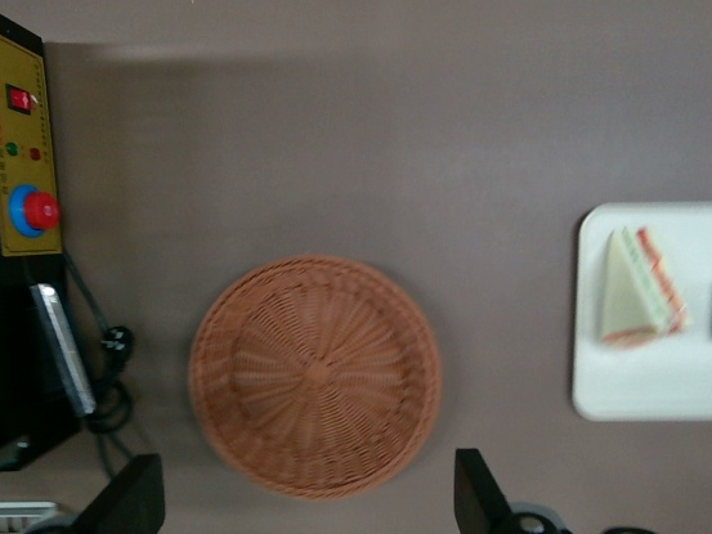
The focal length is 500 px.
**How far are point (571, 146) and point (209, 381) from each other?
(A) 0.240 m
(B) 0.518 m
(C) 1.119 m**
(B) 0.518 m

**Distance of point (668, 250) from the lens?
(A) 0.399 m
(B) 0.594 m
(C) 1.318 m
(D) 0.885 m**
(B) 0.594 m

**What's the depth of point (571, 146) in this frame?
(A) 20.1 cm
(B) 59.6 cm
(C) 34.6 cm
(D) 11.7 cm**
(B) 59.6 cm

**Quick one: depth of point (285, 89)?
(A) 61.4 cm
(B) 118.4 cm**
(A) 61.4 cm

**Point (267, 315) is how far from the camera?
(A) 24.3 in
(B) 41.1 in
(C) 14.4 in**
(A) 24.3 in

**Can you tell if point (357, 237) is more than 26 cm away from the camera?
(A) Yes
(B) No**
(A) Yes

